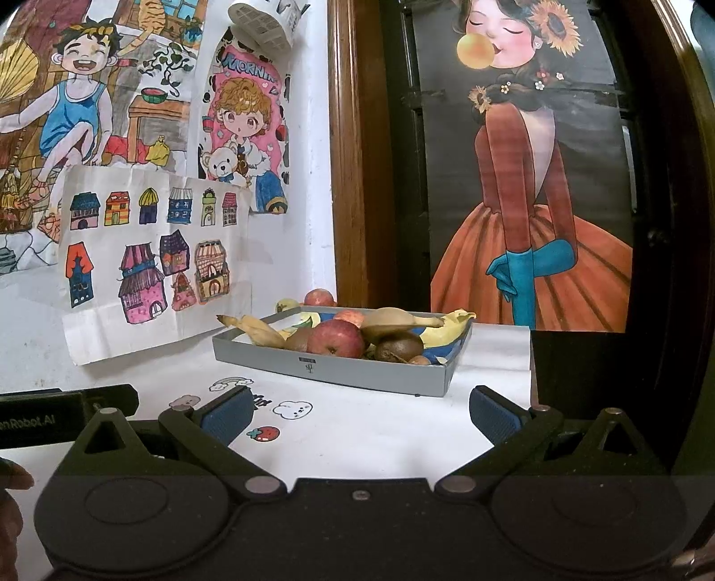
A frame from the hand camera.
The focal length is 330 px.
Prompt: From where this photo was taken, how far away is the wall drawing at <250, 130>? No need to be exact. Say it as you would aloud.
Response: Five hundred seventy-two millimetres

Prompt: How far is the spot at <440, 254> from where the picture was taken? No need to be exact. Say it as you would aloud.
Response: Eight hundred ninety-eight millimetres

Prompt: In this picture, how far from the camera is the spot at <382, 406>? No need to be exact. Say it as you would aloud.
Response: Three hundred thirty-five millimetres

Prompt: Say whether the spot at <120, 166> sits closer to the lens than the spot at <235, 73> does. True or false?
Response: True

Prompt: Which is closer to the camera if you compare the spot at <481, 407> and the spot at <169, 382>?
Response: The spot at <481, 407>

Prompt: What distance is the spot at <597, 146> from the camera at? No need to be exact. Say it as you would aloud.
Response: Six hundred fifty-eight millimetres

